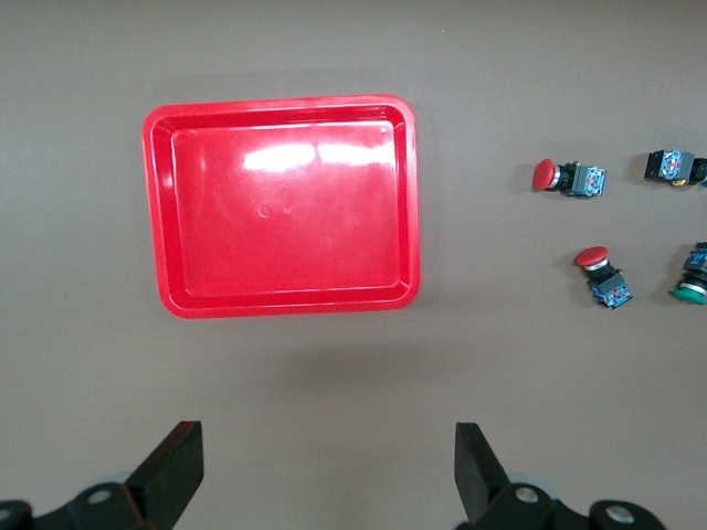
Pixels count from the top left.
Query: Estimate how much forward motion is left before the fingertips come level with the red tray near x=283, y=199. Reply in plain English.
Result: The gripper's remaining advance to be level with the red tray is 39.9 cm.
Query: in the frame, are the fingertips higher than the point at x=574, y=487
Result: Yes.
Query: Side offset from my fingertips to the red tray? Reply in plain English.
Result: To be in line with the red tray, the fingertips should slide 8.5 cm to the left.
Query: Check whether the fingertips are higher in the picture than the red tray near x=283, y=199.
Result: No.
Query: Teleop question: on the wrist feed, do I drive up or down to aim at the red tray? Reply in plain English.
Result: In image space, the end effector points at the red tray after moving up.
